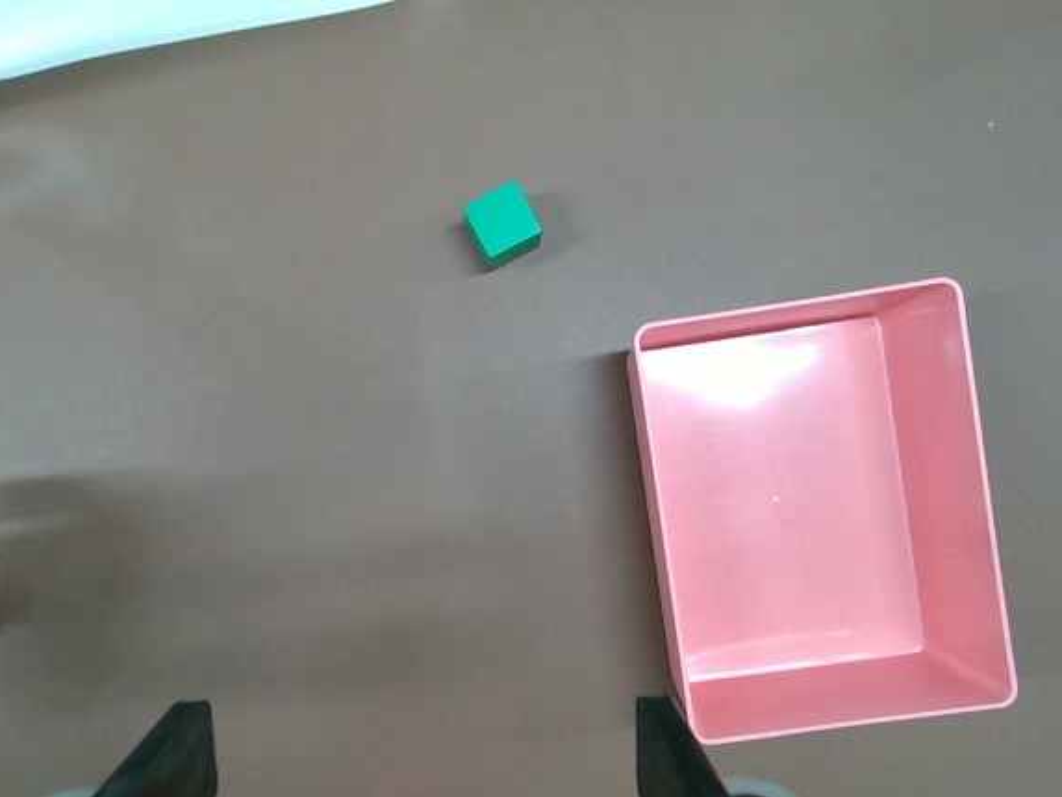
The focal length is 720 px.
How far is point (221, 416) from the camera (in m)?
0.650
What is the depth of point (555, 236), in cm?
63.0
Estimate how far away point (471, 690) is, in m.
0.646
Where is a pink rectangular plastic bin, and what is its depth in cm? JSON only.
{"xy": [809, 430], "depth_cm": 62.2}
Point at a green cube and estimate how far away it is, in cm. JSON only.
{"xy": [503, 223], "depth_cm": 58.9}
